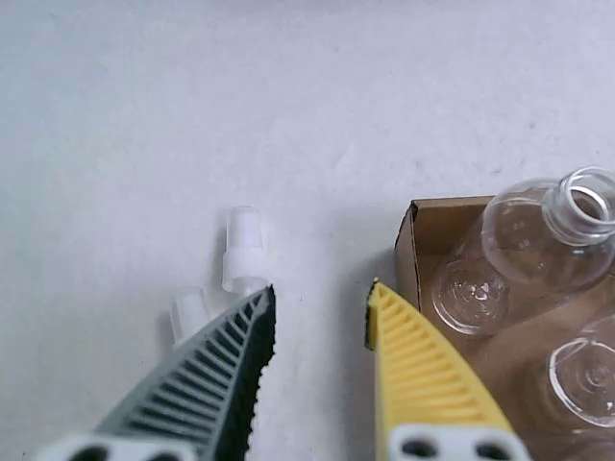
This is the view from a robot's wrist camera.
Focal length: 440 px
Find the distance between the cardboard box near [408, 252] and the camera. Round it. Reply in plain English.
That's 19 cm.
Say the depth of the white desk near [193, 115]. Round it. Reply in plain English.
About 26 cm from the camera.
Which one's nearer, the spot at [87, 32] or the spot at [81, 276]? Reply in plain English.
Pretty sure it's the spot at [81, 276].
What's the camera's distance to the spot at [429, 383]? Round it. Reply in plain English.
The depth is 10 cm.
